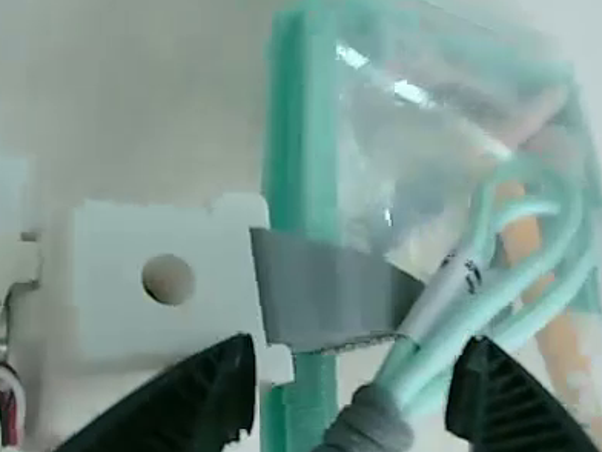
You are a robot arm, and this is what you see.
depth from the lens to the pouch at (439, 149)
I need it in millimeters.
about 281 millimeters
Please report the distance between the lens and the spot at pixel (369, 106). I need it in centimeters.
about 27.1 centimeters
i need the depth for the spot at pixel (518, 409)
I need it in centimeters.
about 10.8 centimeters
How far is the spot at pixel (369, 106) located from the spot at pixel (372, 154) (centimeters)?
about 1.8 centimeters
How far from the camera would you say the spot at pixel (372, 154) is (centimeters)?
about 27.3 centimeters
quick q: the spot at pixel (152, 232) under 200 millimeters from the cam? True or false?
true
